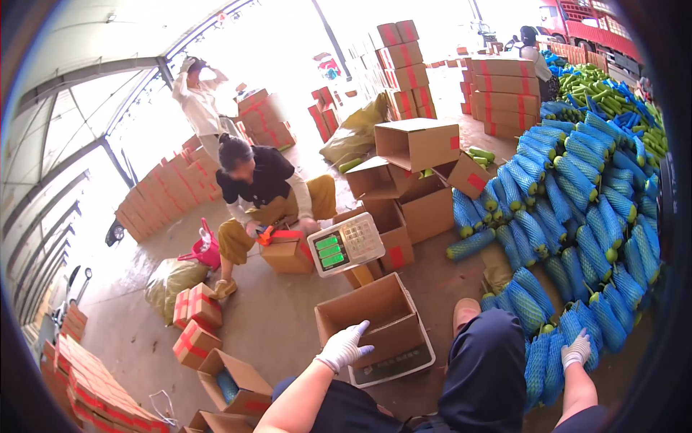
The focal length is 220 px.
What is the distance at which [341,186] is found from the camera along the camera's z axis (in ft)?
5.473

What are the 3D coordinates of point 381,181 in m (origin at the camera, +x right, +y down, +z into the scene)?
(0.244, -0.154, 1.194)

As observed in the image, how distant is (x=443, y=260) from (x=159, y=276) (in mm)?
2018

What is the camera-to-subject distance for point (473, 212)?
2.911 feet

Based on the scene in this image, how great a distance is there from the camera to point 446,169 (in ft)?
2.955

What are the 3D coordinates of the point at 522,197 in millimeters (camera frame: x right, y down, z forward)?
(808, -54, 711)

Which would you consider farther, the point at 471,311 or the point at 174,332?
the point at 174,332

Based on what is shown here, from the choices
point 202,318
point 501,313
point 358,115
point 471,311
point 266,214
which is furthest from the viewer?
point 358,115

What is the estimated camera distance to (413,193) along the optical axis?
0.910 meters

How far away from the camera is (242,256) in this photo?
1.263 metres

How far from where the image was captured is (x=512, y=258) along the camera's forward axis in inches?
26.22

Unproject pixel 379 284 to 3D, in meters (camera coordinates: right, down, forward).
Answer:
(0.119, 0.208, 0.586)

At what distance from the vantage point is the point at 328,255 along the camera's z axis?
28.58 inches

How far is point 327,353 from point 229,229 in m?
1.033

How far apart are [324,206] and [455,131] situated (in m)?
0.743

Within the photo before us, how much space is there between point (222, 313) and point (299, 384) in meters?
1.034

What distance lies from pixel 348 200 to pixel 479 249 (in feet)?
3.024

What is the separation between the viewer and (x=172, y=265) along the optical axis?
1400 mm

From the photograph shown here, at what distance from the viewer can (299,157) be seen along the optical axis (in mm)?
2561

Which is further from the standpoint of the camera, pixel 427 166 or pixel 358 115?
pixel 358 115

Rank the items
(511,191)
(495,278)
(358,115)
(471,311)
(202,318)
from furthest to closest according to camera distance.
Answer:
(358,115) > (202,318) > (511,191) > (495,278) > (471,311)

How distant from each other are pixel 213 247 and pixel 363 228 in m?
1.198

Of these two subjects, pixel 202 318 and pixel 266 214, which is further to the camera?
pixel 266 214
